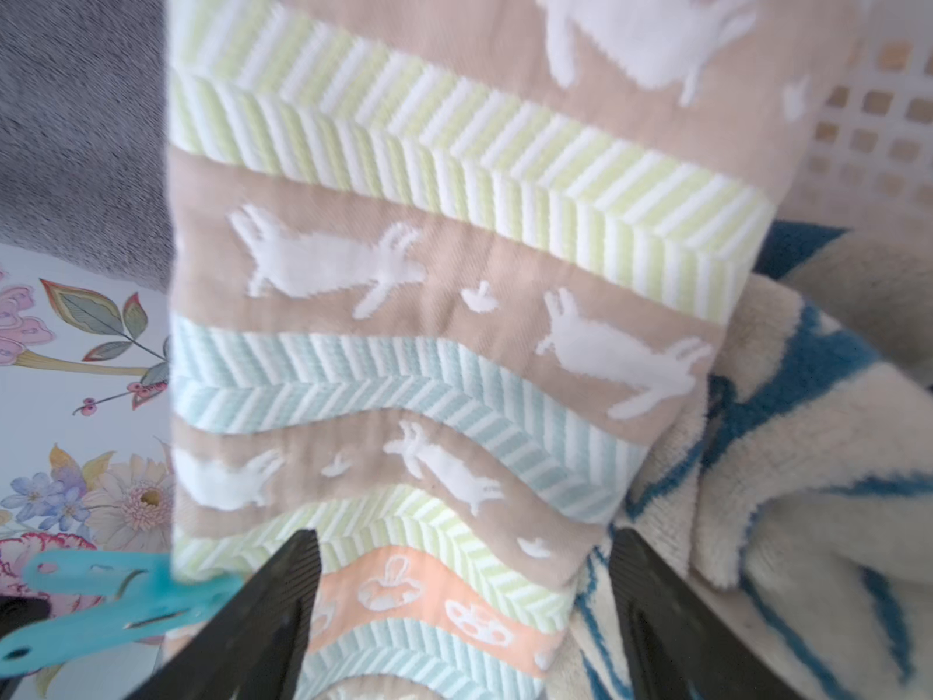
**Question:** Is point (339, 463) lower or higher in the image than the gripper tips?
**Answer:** Point (339, 463) is higher in the image.

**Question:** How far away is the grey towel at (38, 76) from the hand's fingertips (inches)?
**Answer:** 16.8 inches from the fingertips.

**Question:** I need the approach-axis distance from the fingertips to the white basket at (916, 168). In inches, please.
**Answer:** About 2.6 inches along the axis.

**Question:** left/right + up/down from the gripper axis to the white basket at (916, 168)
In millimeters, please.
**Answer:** The gripper should go 137 millimeters to the right and 77 millimeters up.

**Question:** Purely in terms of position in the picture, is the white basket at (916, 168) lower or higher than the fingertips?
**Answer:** The white basket at (916, 168) is higher in the picture.

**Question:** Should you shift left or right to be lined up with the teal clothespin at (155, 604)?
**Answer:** Confirmed: left.

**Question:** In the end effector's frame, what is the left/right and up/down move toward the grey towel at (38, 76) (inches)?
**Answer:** The sideways and vertical offset from the gripper's axis to the grey towel at (38, 76) is 12.3 inches to the left and 4.7 inches up.

